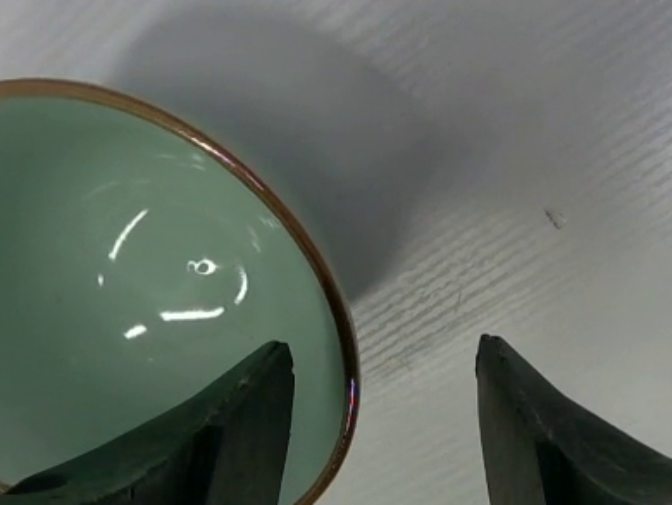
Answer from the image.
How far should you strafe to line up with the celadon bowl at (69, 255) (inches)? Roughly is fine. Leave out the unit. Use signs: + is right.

-3

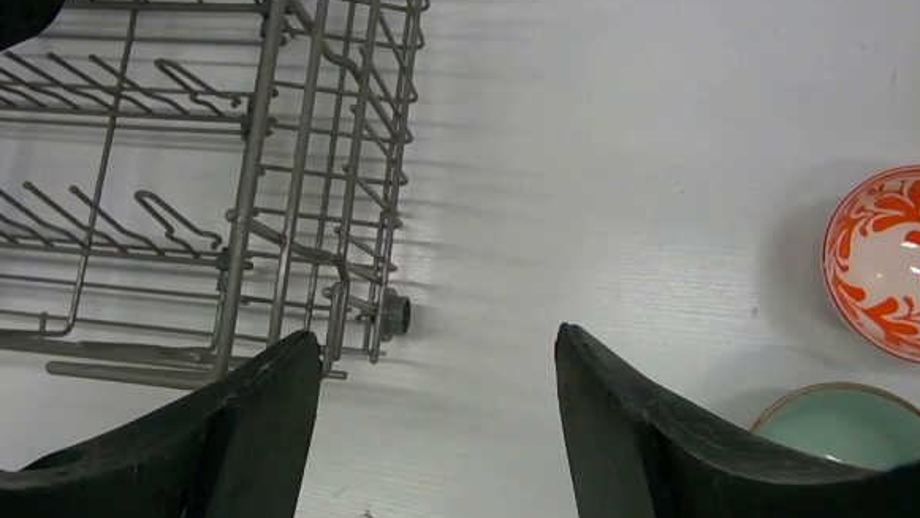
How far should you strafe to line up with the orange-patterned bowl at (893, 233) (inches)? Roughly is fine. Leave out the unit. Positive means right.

+11

